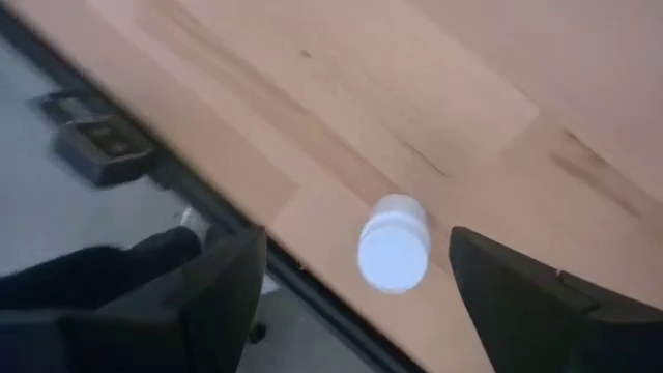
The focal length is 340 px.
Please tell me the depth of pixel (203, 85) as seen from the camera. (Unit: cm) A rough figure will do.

27cm.

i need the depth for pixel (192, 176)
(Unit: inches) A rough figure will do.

11in.

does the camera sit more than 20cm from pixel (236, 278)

No.

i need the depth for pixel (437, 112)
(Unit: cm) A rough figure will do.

22cm.

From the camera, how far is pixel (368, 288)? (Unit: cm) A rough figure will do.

27cm.

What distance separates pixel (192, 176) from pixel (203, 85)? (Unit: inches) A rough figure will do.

3in.

